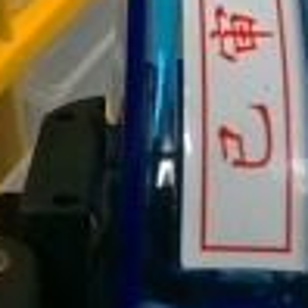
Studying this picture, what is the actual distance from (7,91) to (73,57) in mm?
27

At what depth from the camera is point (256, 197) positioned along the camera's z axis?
0.235 ft

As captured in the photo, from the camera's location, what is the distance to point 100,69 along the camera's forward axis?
0.216m

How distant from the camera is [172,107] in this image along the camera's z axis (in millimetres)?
73

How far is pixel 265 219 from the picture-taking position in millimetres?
71

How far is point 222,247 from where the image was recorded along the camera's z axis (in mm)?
70

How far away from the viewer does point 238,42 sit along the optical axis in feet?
0.249

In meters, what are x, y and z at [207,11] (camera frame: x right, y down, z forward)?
(0.006, -0.016, 0.077)

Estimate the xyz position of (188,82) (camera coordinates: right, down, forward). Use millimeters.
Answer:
(4, -8, 74)

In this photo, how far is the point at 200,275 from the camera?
0.070m

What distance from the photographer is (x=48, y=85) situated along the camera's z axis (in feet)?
0.646

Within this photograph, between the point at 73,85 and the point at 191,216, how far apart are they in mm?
142

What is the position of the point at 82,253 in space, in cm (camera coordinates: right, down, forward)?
(-0.8, 1.2, 7.9)

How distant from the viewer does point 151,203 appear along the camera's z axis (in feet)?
0.232
